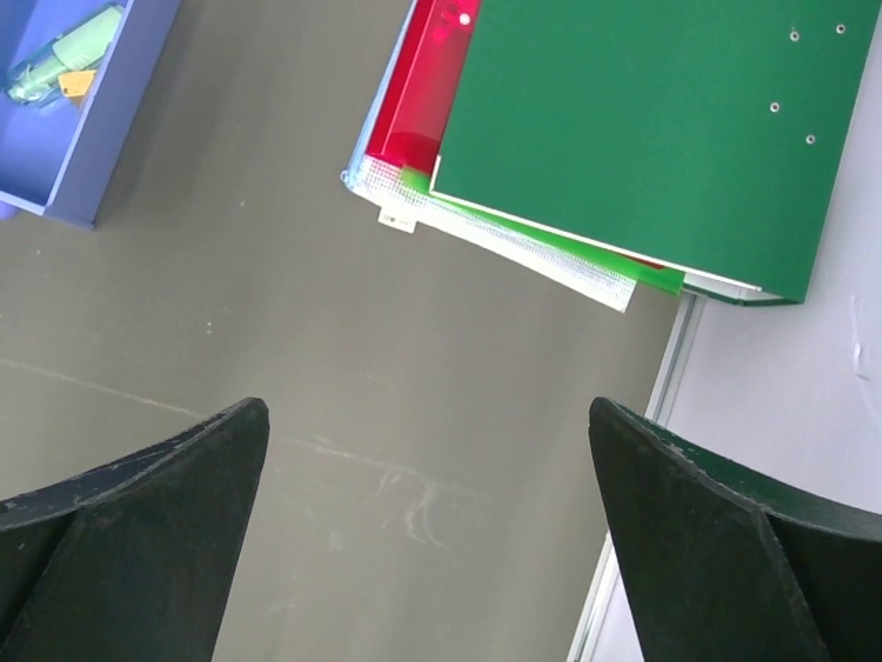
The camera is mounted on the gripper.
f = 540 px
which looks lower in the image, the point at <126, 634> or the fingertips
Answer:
The point at <126, 634>.
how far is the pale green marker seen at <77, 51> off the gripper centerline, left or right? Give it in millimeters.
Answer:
Left 211 mm.
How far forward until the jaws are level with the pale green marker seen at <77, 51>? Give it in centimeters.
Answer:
25.2 cm.
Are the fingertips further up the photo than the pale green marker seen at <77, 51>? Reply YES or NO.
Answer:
NO.
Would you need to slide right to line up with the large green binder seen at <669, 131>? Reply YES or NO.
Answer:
YES.
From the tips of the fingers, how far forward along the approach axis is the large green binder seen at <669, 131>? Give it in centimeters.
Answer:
27.5 cm.
